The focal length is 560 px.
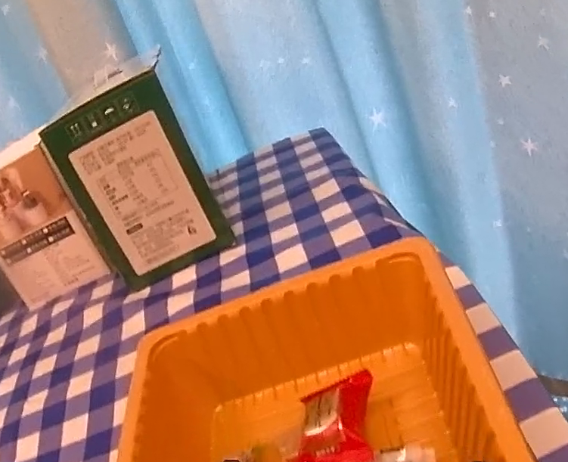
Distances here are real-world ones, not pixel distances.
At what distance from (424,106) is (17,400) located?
0.668 metres

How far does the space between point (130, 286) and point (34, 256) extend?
0.155 m

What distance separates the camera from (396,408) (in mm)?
334

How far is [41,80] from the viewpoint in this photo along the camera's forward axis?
0.898 m

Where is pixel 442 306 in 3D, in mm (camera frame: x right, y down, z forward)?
(88, 41, 305)

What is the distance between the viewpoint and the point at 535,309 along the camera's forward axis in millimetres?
967

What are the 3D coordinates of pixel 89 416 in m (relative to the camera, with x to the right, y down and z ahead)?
(-0.169, 0.150, 0.445)

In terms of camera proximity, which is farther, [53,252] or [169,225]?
[53,252]

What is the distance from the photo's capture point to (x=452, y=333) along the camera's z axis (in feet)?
0.931

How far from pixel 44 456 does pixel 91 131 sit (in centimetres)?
29.3

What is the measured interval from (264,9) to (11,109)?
0.463 metres

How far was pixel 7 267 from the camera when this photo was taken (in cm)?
65.1

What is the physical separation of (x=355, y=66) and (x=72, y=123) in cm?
45.6

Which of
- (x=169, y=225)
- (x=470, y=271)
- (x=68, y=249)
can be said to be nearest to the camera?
(x=169, y=225)

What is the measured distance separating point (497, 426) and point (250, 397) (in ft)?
0.683

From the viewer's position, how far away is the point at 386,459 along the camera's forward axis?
0.283 meters

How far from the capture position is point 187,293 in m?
0.529

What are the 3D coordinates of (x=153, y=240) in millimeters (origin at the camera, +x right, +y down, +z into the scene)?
(-133, 6, 568)

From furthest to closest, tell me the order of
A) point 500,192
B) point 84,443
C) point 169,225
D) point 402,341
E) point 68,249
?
point 500,192, point 68,249, point 169,225, point 84,443, point 402,341

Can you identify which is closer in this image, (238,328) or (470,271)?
(238,328)

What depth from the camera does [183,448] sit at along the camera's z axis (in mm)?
340

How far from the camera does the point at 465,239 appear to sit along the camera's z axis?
910 millimetres
